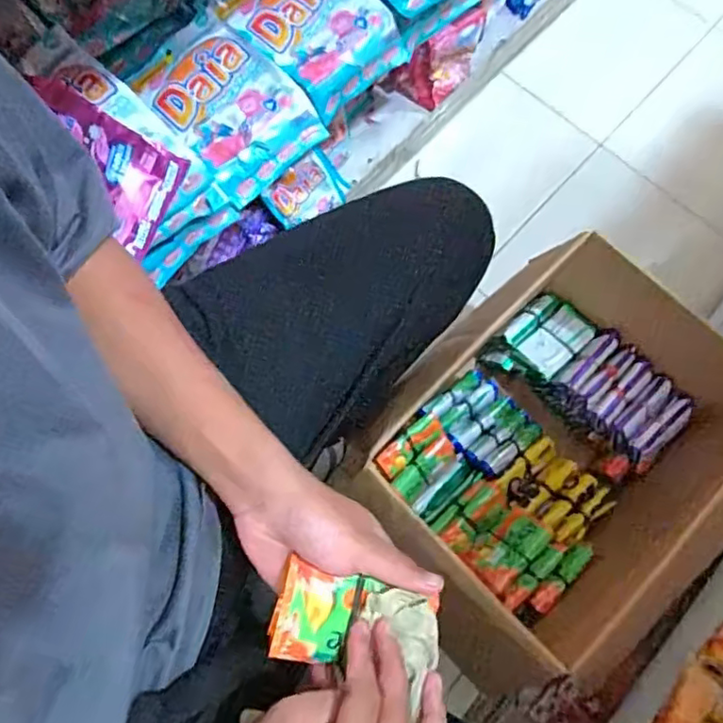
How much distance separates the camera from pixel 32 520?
11.35 inches

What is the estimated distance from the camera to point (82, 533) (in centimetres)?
31.3

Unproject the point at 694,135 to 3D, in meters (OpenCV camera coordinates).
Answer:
(0.765, -0.523, 1.368)

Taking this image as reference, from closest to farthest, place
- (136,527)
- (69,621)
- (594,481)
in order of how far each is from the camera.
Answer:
(69,621)
(136,527)
(594,481)

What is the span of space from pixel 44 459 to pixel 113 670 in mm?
126

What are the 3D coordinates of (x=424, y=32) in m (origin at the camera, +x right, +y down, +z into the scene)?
(0.081, -0.426, 0.744)

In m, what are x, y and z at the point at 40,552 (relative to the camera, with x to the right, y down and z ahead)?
(-0.158, 0.093, 0.292)

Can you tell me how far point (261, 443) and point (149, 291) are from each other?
0.445 ft

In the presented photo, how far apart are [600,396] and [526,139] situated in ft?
2.28

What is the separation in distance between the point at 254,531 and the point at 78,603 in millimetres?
109

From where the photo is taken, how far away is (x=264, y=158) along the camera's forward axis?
0.65 metres

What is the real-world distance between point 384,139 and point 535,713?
35.45 inches

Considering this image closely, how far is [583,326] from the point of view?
77.9 cm

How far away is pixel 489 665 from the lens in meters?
0.89

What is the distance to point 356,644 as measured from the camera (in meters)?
0.36

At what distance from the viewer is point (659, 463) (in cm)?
74.9

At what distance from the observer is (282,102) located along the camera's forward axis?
65.6cm

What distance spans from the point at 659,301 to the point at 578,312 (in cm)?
12.5

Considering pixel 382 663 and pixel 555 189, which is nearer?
pixel 382 663

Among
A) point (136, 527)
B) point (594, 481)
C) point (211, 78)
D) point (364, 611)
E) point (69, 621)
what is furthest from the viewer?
point (594, 481)

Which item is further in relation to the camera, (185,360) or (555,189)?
(555,189)

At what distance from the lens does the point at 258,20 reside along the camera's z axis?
689 millimetres

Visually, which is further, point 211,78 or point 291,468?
point 211,78
